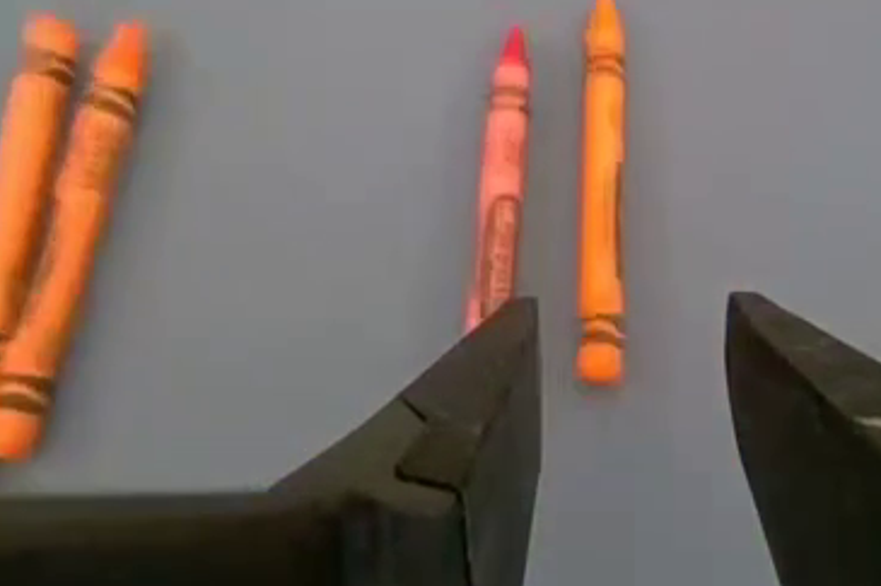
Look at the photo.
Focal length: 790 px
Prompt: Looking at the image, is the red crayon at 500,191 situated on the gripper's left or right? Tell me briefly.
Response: For the red crayon at 500,191, it's left.

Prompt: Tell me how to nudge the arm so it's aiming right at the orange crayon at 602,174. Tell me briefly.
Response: Shift 0.0 cm to the left and 0.5 cm up.

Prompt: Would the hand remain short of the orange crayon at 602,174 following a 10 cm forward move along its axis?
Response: no

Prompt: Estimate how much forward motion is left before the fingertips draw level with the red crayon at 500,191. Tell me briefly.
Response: About 5.5 cm along the axis.

